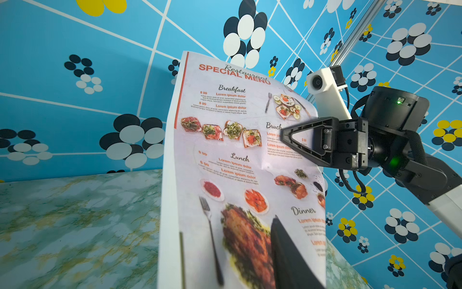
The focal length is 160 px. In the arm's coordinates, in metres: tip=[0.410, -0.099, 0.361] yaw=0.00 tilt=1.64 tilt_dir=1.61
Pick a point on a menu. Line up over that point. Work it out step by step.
Menu: pixel (246, 182)
Spot straight below the gripper: (225, 245)
Offset right in the picture ≈ 0.017 m
Offset up in the picture ≈ 0.067 m
Picture right, in the arm's axes = (cos(yaw), sin(yaw)) = (cos(0.00), sin(0.00)) = (1.000, 0.000)
Picture up, in the arm's axes = (-sin(yaw), cos(yaw)) = (0.000, 1.000)
Move = offset right · picture right + offset up · picture up = 0.017 · (1.000, 0.000) + 0.067 · (0.000, 1.000) = (0.017, 0.067) m
Goal = tip + move = (0.410, -0.099) + (0.017, 0.067) = (0.427, -0.032) m
Distance to move = √(0.017² + 0.067²) = 0.069 m
Lined up to begin with (within 0.02 m)? 0.069 ≥ 0.02, so no
